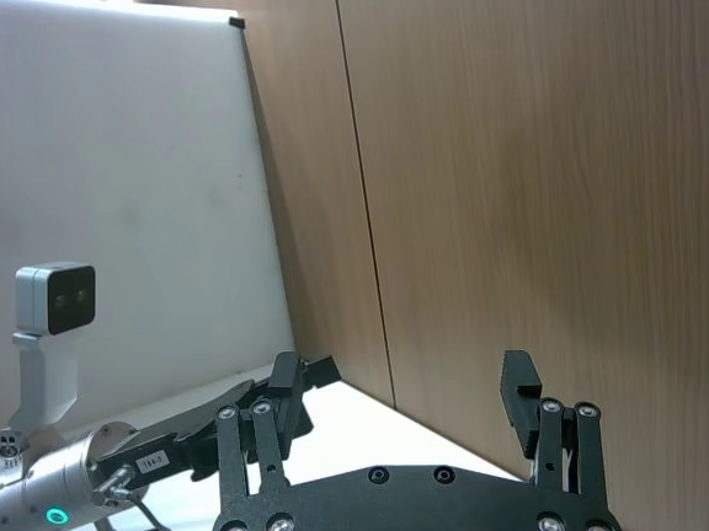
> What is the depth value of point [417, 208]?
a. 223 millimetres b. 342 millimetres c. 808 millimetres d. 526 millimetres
d
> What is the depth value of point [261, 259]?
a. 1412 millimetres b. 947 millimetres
b
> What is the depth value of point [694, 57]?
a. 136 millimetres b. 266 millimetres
b
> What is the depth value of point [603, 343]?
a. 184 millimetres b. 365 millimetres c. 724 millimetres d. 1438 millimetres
b
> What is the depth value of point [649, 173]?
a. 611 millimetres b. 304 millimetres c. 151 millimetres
b
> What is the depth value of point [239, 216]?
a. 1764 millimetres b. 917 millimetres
b
